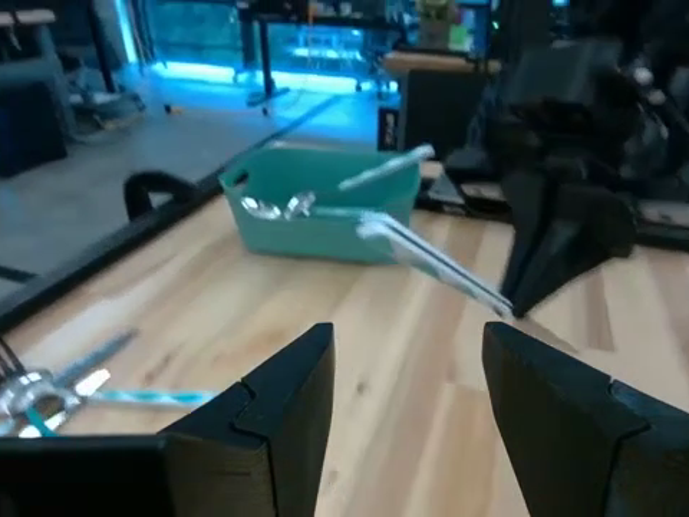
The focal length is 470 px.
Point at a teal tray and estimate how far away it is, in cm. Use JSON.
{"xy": [279, 173], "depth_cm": 56.7}
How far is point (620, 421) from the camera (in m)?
0.062
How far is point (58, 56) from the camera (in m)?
3.139
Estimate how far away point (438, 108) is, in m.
1.683
